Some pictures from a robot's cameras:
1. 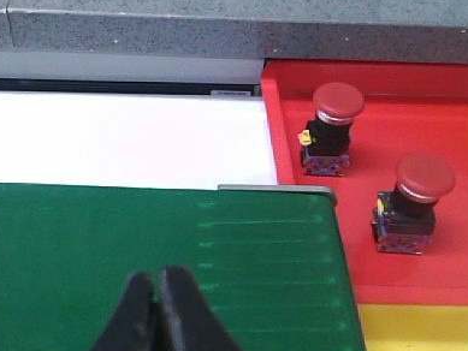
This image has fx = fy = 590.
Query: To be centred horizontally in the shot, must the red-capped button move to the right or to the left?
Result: left
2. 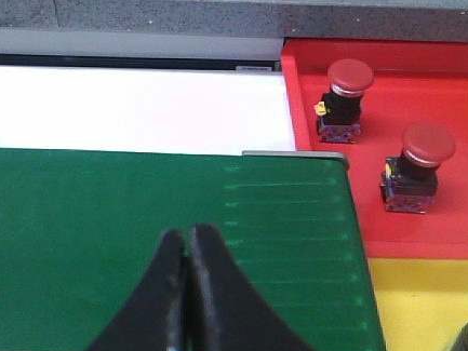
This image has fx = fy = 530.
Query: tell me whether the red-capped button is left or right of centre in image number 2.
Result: right
